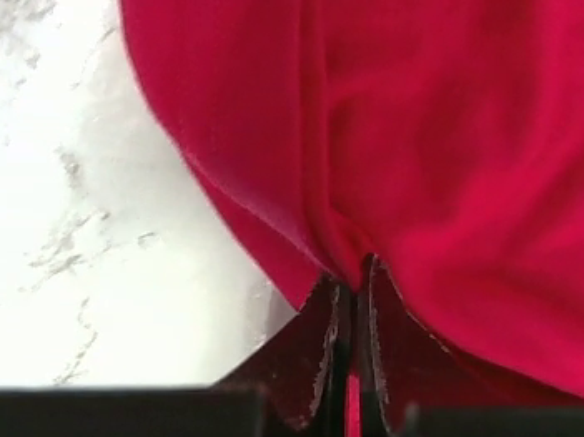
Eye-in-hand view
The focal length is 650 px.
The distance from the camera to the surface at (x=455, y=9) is 151 millimeters.
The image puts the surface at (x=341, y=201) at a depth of 164 millimeters.
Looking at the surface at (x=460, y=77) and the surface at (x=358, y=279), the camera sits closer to the surface at (x=358, y=279).
